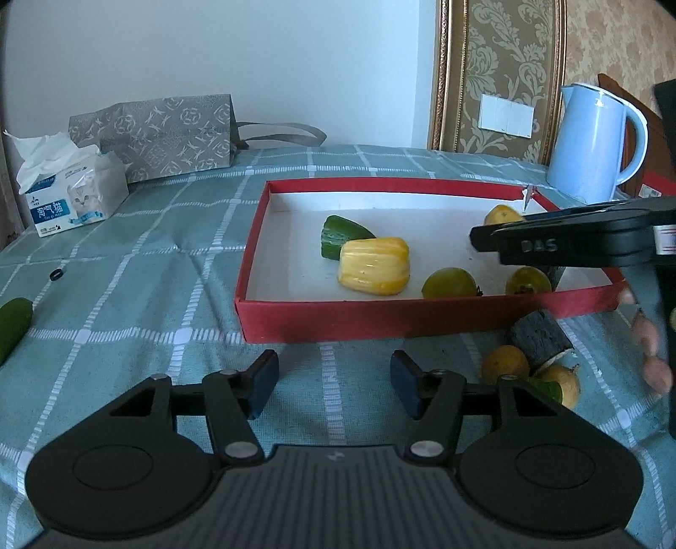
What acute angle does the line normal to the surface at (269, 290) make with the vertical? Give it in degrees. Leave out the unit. 1
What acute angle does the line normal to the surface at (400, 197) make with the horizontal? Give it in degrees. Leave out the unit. 21
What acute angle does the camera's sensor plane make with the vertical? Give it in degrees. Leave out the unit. 36
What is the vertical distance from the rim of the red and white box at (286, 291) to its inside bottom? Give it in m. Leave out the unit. 0.03
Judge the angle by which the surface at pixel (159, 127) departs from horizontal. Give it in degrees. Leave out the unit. 87
